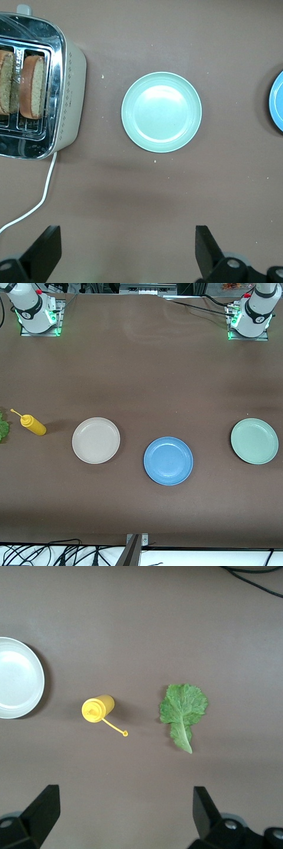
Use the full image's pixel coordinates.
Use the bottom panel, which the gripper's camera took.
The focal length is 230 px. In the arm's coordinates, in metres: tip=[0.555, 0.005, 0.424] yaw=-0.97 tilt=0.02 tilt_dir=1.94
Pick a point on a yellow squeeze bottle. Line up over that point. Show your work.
Yellow squeeze bottle: pixel (98, 709)
Going straight down, the gripper lands at: (141, 713)
Gap right in the image ≈ -0.079 m
Gap up in the image ≈ 0.028 m
Image right, in the arm's axes = (cos(yaw), sin(yaw)) = (cos(-0.97), sin(-0.97)) = (0.565, -0.825)
Image up, in the arm's axes = (-sin(yaw), cos(yaw)) = (0.825, 0.565)
Move = gap right · image right + gap up · image up = -0.079 · (0.565, -0.825) + 0.028 · (0.825, 0.565) = (-0.022, 0.081) m
Target = tip + move = (0.555, 0.005) + (-0.022, 0.081) = (0.533, 0.086) m
Length of the move = √((-0.022)² + 0.081²) = 0.084 m
Already lined up (within 0.02 m)? 0.084 ≥ 0.02, so no
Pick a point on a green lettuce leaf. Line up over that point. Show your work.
Green lettuce leaf: pixel (183, 708)
Going straight down, the gripper lands at: (141, 713)
Gap right in the image ≈ 0.105 m
Gap up in the image ≈ 0.014 m
Image right, in the arm's axes = (cos(yaw), sin(yaw)) = (cos(-0.97), sin(-0.97)) = (0.565, -0.825)
Image up, in the arm's axes = (-sin(yaw), cos(yaw)) = (0.825, 0.565)
Move = gap right · image right + gap up · image up = 0.105 · (0.565, -0.825) + 0.014 · (0.825, 0.565) = (0.071, -0.079) m
Target = tip + move = (0.555, 0.005) + (0.071, -0.079) = (0.626, -0.074) m
Length of the move = √(0.071² + (-0.079)²) = 0.106 m
Already lined up (within 0.02 m)? 0.106 ≥ 0.02, so no
